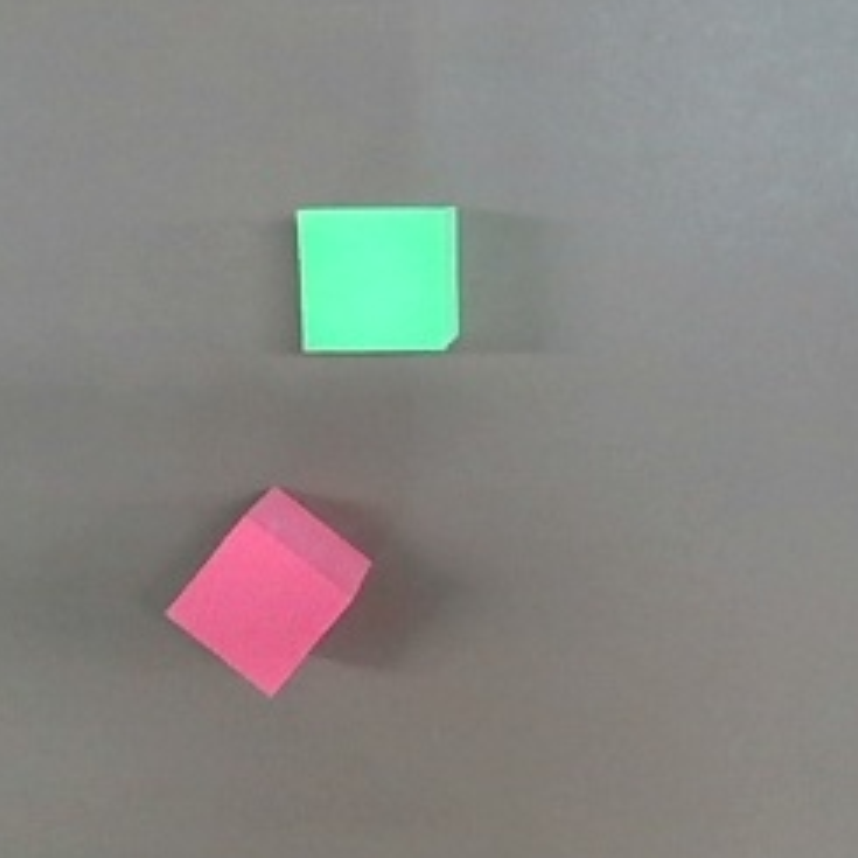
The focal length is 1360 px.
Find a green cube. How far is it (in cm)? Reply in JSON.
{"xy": [379, 292], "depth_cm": 57.1}
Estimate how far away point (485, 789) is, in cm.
67.2
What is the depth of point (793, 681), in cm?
65.5
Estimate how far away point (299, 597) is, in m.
0.59
